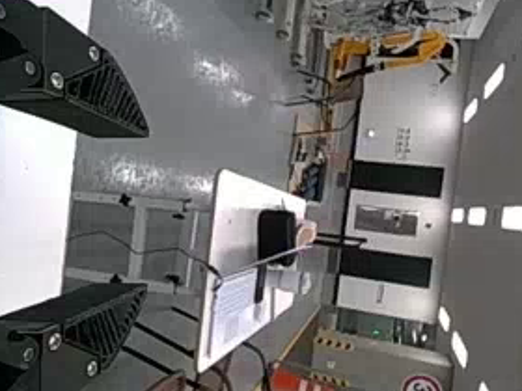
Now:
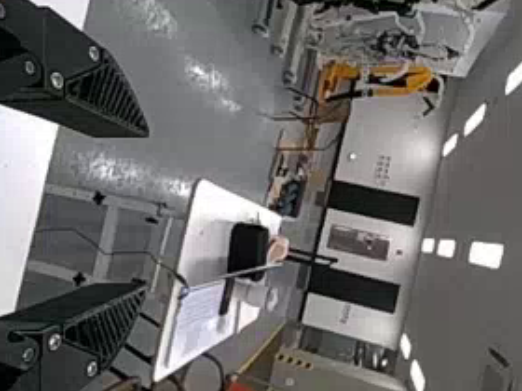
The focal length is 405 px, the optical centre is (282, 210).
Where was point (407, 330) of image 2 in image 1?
[444, 303]
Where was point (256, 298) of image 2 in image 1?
[289, 284]
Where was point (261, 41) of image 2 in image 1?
[266, 27]
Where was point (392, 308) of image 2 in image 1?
[426, 282]
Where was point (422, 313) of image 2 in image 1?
[457, 285]
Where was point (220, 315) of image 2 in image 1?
[256, 303]
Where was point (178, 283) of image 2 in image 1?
[211, 275]
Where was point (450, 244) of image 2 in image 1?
[480, 212]
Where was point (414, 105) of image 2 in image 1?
[429, 73]
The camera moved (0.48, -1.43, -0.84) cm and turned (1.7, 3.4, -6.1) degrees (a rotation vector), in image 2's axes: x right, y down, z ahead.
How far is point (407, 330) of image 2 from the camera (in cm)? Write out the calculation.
In image 1: (444, 303)
Lens distortion: small
Corrected for the turn = (444, 303) rotated by (-1.7, -3.4, 6.1) degrees = (407, 329)
Disparity in y = 329 - 330 = -1 px, too small to triangulate
Depth by eye ≈ 900.9 cm
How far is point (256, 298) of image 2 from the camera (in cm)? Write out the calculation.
In image 1: (289, 284)
Lens distortion: small
Corrected for the turn = (289, 284) rotated by (-1.7, -3.4, 6.1) degrees = (256, 296)
Disparity in y = 296 - 298 = -2 px, too small to triangulate
Depth by eye ≈ 161.9 cm
